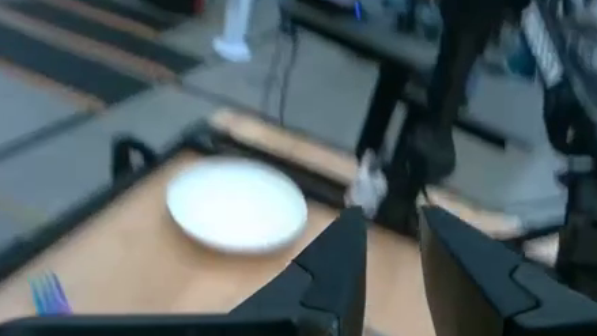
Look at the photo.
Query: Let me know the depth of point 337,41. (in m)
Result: ~1.185 m
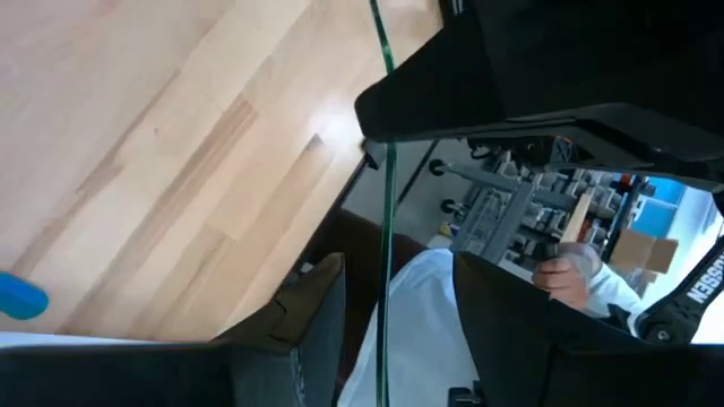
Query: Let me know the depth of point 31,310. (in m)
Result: ~0.224 m
